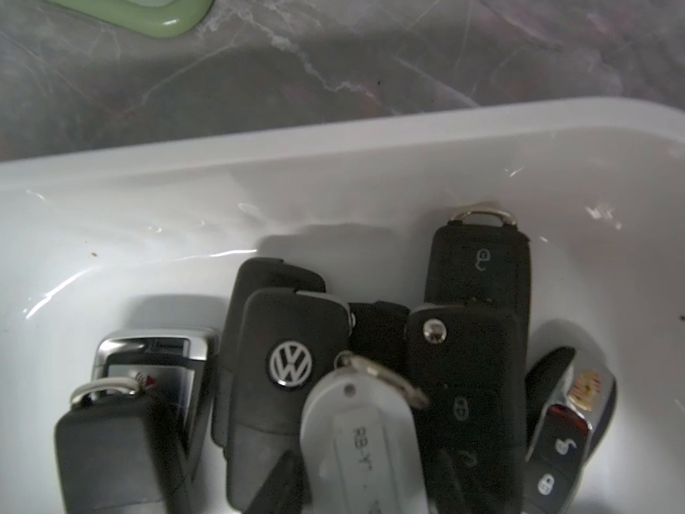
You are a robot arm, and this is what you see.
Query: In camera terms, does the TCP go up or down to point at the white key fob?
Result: Up.
